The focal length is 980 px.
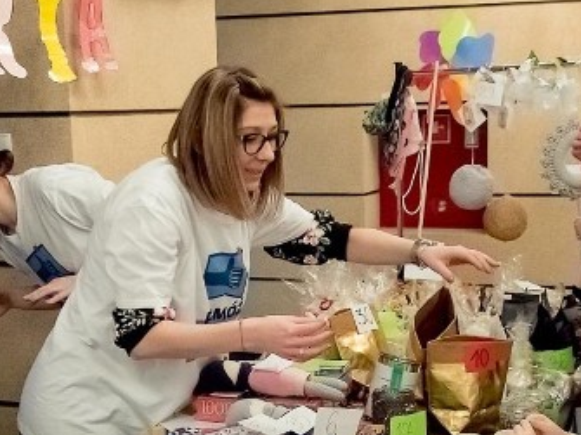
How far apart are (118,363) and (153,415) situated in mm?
140

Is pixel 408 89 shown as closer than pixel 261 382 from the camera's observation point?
No

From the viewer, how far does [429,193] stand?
4984 millimetres

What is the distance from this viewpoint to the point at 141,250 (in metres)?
2.07

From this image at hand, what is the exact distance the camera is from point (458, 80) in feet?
14.1

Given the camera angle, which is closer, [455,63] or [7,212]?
[7,212]

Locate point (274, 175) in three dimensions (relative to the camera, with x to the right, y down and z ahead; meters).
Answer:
(-0.04, -0.10, 2.45)

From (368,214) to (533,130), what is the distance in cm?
96

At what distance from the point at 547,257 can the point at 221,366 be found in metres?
3.04

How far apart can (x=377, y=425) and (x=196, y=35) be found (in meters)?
2.13

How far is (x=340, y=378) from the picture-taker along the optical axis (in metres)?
2.38

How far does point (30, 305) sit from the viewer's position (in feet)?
9.83

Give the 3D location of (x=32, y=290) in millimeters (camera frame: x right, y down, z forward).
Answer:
(-751, 214, 2860)

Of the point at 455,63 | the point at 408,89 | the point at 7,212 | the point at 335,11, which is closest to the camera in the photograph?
the point at 7,212

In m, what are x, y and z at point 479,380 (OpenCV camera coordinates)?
(0.40, 0.35, 2.07)

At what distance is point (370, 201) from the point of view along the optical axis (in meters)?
5.30

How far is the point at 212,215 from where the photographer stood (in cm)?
226

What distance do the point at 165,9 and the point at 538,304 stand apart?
177 centimetres

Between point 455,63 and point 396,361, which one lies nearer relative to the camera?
point 396,361

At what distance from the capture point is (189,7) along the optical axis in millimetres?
3791

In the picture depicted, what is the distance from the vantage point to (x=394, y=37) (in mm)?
5169

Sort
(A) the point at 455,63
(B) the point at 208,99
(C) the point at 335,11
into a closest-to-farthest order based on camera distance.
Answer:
1. (B) the point at 208,99
2. (A) the point at 455,63
3. (C) the point at 335,11

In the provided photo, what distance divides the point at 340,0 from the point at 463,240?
1396mm
